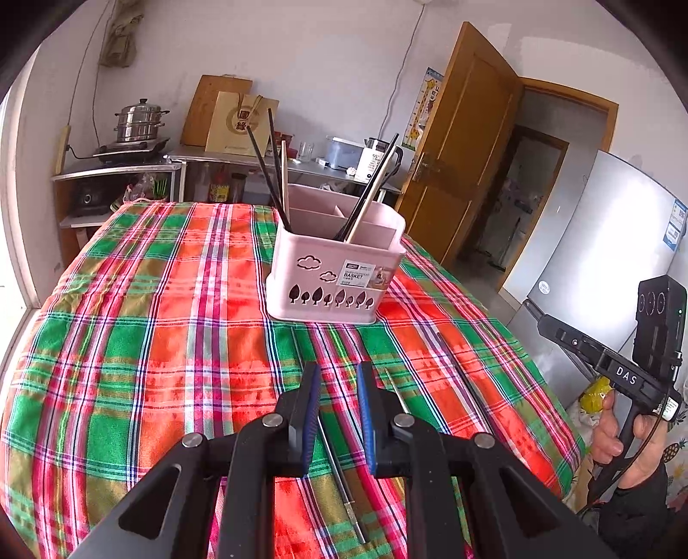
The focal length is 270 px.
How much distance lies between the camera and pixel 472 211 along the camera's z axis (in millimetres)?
1738

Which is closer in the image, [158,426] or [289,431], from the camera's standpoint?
[289,431]

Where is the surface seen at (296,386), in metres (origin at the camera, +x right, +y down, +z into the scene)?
(-0.043, 0.082, 0.243)

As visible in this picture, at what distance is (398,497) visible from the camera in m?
0.17

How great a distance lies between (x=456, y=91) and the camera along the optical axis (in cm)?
101.9

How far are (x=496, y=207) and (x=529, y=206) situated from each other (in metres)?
0.65

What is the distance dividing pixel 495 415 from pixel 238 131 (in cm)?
139.8

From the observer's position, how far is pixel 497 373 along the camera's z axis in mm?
344

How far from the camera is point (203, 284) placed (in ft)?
1.02

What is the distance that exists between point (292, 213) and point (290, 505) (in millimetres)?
283

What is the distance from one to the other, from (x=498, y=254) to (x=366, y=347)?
4164mm

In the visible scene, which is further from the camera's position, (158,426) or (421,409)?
(421,409)

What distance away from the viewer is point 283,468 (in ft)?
0.21

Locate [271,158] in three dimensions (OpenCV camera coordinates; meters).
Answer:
(-0.359, -0.739, 1.196)

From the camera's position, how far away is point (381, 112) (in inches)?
55.25

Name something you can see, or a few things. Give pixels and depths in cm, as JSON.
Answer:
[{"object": "thin metal chopstick", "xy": [336, 468], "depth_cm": 18.5}]

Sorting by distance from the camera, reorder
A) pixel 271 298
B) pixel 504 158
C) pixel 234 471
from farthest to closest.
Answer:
pixel 504 158, pixel 271 298, pixel 234 471

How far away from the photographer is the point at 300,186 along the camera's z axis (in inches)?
12.27
